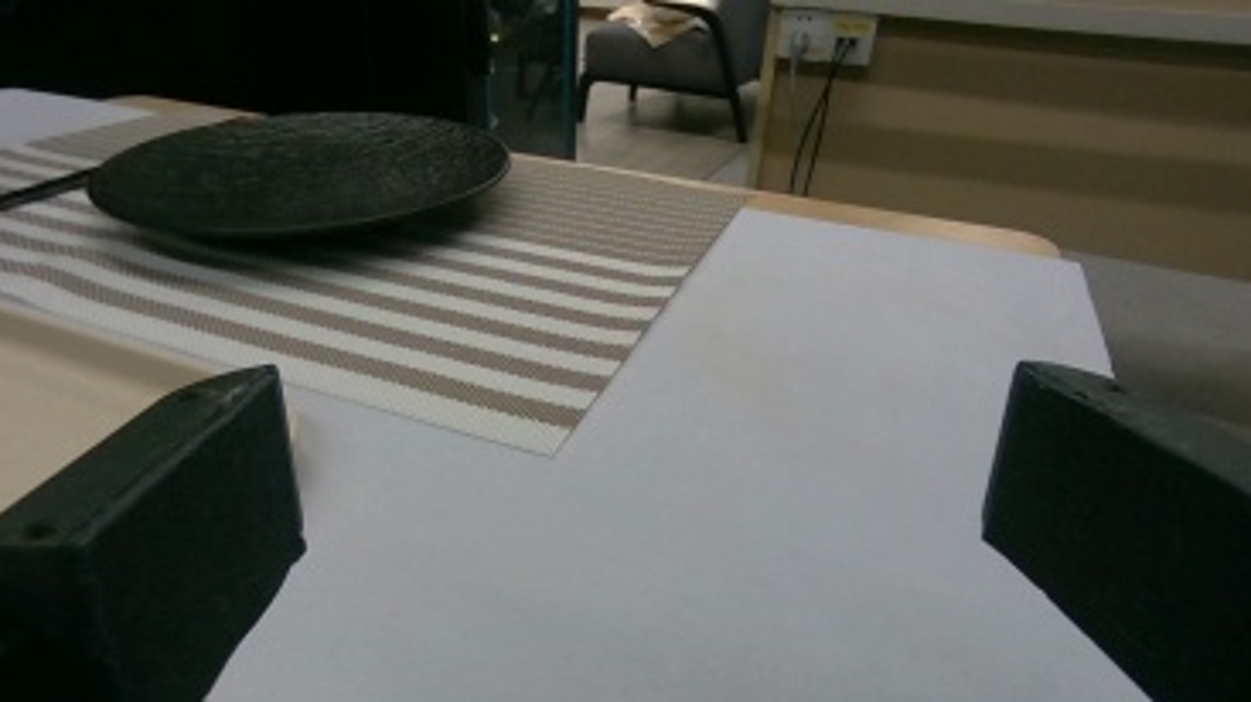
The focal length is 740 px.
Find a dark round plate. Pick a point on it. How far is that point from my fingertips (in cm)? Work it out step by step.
Where the fingertips would meet: at (647, 451), depth ≈ 11.2 cm
Dark round plate: at (294, 175), depth ≈ 40.9 cm
Forward = object depth - fingertip depth = 40.9 - 11.2 = 29.7 cm
Right of the fingertips ≈ -17.2 cm
Down from the fingertips ≈ -13.6 cm
Total distance = √(forward² + right² + down²) = √(29.7² + (-17.2)² + (-13.6)²) = 36.9 cm
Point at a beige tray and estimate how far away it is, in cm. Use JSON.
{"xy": [1, 386], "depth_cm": 24.2}
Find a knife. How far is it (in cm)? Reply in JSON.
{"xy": [49, 189], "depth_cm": 40.5}
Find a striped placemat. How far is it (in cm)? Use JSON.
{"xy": [461, 318], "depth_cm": 29.2}
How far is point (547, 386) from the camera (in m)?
0.254
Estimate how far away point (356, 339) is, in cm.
27.7
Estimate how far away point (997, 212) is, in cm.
138.2
